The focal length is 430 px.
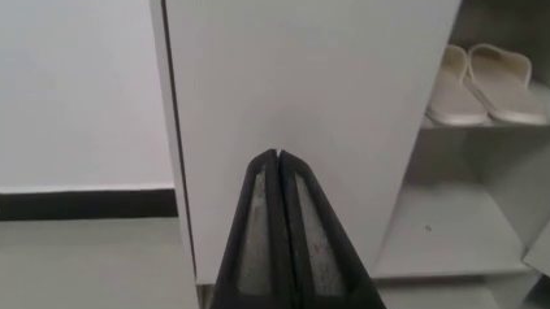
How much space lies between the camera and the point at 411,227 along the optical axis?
0.625 m

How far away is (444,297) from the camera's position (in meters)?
0.669

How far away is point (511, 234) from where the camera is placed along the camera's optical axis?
62.5 centimetres

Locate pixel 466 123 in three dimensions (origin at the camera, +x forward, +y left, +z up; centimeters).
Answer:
(47.4, -20.3, 3.2)

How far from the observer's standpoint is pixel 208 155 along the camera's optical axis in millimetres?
398

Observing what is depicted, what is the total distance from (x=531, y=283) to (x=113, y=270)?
622mm

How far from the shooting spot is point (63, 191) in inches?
28.02

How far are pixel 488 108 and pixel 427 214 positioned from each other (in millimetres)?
205

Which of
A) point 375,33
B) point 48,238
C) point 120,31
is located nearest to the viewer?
point 375,33

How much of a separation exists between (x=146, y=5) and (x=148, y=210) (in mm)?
357

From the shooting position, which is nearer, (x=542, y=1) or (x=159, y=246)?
(x=542, y=1)

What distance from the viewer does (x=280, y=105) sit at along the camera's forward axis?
1.245 feet

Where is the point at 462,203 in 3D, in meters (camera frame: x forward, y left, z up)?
(0.668, -0.284, -0.076)

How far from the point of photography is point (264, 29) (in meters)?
0.336

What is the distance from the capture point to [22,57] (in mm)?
577

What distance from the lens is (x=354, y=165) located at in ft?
1.427

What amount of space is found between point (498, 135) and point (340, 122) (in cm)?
37.7

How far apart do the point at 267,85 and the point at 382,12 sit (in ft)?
0.347

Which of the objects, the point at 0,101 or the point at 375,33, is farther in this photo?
the point at 0,101

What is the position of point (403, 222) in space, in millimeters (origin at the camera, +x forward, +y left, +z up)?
(632, -186, -101)

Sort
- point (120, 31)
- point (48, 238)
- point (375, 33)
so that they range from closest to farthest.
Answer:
point (375, 33) → point (120, 31) → point (48, 238)

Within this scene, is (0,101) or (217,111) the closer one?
(217,111)

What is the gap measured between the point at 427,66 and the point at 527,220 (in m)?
0.348
